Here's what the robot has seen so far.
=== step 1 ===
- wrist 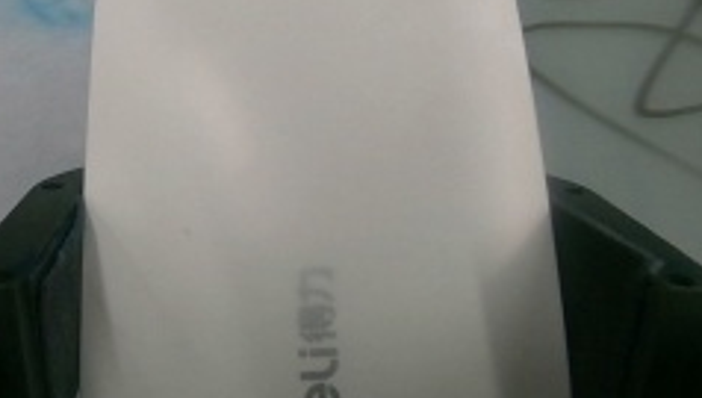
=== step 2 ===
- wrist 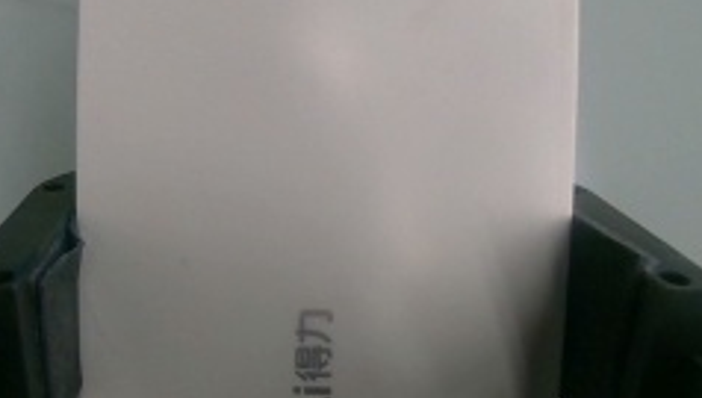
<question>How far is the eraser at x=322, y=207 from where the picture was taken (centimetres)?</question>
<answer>7.9 cm</answer>
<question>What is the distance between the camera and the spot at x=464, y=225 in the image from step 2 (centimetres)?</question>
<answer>8.1 cm</answer>
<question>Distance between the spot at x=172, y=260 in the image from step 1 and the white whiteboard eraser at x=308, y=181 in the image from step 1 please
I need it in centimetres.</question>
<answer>2.0 cm</answer>
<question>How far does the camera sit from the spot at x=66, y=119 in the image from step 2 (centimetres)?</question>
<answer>10.4 cm</answer>
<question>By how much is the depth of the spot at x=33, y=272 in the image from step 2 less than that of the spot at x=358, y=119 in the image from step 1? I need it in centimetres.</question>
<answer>2.0 cm</answer>
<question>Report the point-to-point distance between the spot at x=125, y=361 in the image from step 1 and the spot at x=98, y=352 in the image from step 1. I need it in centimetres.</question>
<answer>0.4 cm</answer>
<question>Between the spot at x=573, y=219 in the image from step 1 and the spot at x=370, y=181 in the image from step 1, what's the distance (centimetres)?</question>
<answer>2.7 cm</answer>
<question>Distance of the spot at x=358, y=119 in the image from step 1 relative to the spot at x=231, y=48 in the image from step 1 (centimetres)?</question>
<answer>1.9 cm</answer>
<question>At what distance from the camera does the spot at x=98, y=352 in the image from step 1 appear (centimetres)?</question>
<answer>8.0 cm</answer>
